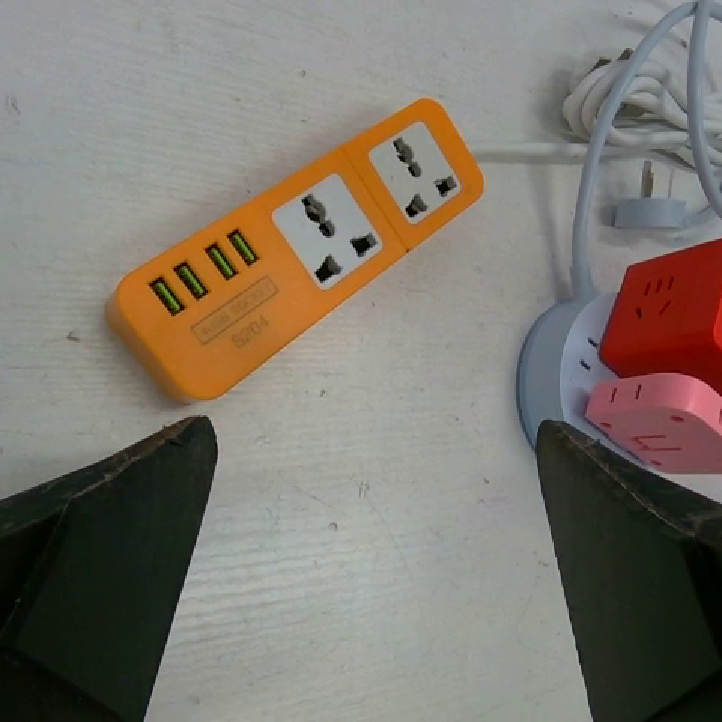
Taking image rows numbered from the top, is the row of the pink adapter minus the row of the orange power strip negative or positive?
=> positive
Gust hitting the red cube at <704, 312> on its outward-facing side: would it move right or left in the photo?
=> left
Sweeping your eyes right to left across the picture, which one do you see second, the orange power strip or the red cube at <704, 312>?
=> the orange power strip
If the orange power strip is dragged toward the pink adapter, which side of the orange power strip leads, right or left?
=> right
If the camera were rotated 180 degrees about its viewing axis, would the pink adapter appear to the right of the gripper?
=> no
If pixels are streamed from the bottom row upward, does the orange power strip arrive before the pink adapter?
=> no
